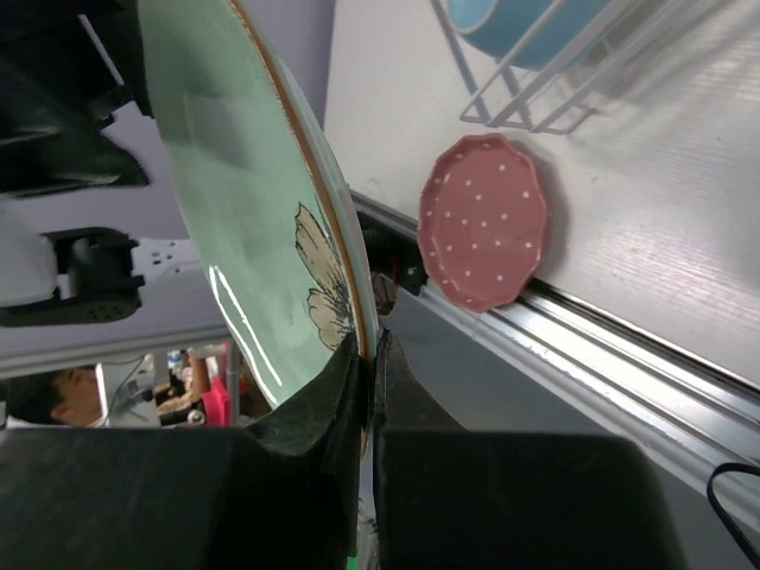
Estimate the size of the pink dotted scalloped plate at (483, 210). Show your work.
Physical size ≈ 19.3 cm
Opposite edges: (477, 311), (490, 134)
Size in pixels = sqrt((490 - 477)^2 + (311 - 134)^2) = 177 px
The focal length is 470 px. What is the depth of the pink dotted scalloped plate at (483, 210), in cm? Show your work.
Distance = focal length * physical size / size in pixels = 470 * 19.3 / 177 = 51.2 cm
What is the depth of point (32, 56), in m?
0.212
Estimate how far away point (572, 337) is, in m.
0.452
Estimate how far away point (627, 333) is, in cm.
40.8
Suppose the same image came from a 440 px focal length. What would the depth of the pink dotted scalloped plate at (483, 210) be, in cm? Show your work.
Distance = focal length * physical size / size in pixels = 440 * 19.3 / 177 = 48.0 cm
